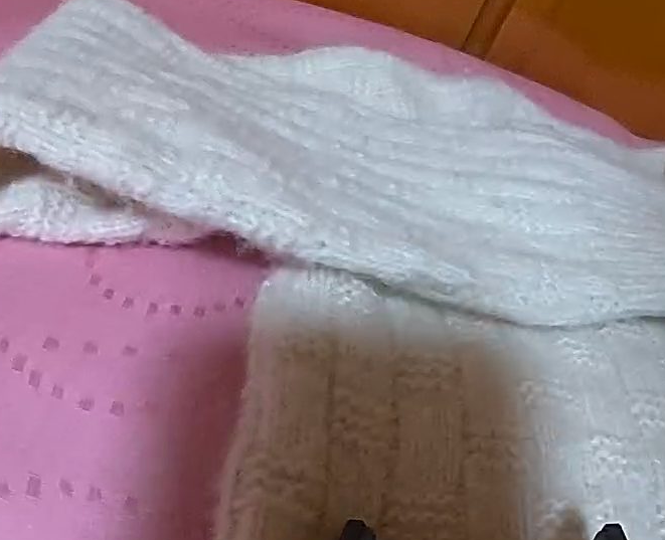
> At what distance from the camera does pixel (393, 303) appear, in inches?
7.1 in
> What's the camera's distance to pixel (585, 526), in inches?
5.3 in
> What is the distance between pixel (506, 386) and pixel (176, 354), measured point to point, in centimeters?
9.1 cm
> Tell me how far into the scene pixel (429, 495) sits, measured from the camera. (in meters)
0.135 m
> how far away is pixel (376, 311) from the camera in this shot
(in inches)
6.9 in
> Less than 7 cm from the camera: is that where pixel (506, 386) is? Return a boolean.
False
